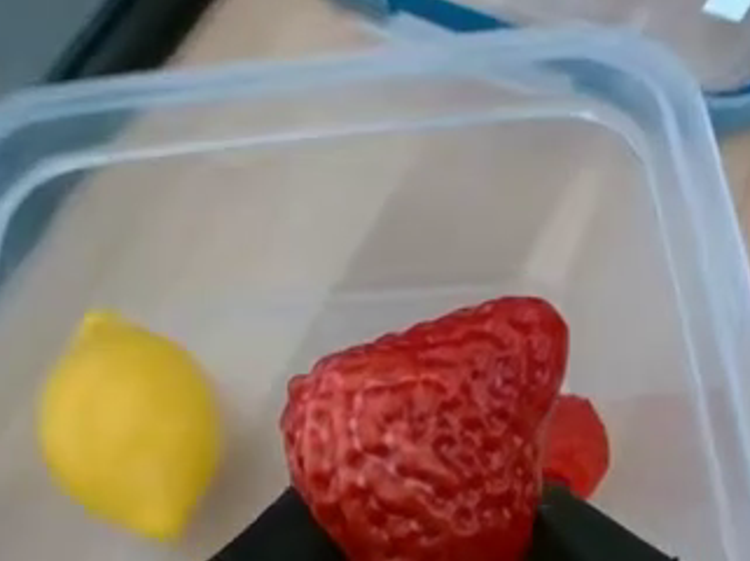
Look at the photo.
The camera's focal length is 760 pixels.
- Compared with the yellow lemon, which side edge of the frame is the red toy strawberry near <431, 440> farther from, right or left?
- left
- With +z pointing forward from the camera, does the red toy strawberry near <431, 440> have the greater z coordinate compared with the yellow lemon?
- no
- After the wrist spins the camera half a turn around its viewing axis, where would the red toy strawberry near <431, 440> be relative to the yellow lemon: right or left?
- left
- Consider two claims. First: the red toy strawberry near <431, 440> is farther from the lens than the yellow lemon. Second: the yellow lemon is farther from the lens than the red toy strawberry near <431, 440>. Which one is correct, the first claim or the second claim?
- the second claim
